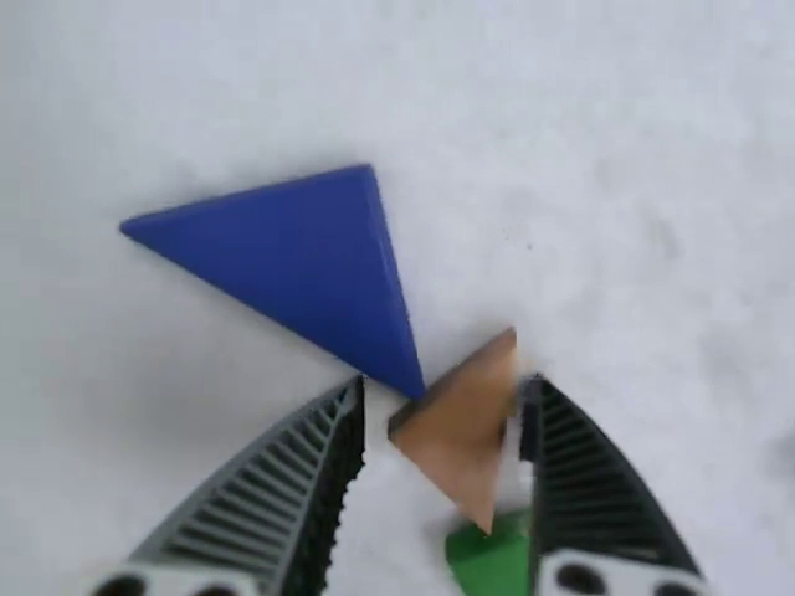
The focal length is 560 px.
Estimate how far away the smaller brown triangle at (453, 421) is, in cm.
12.6
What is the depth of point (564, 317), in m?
0.119
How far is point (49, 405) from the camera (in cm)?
12.8
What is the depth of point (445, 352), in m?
0.122
